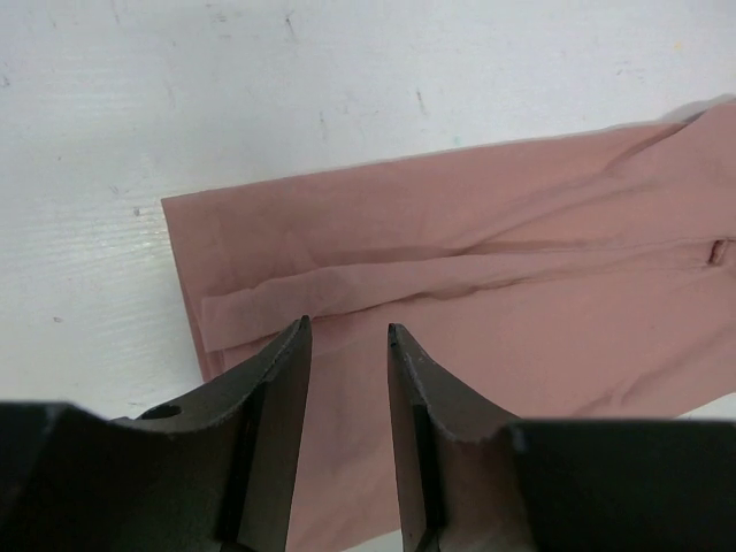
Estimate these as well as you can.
Operator: Which way is the pink cloth at (560,269), left or right of the gripper jaws?
a: left b: right
Robot: b
Operator: What's the approach-axis offset to the pink cloth at (560,269) from the fingertips?
a: 60 millimeters b: 121 millimeters c: 85 millimeters d: 172 millimeters
Robot: b
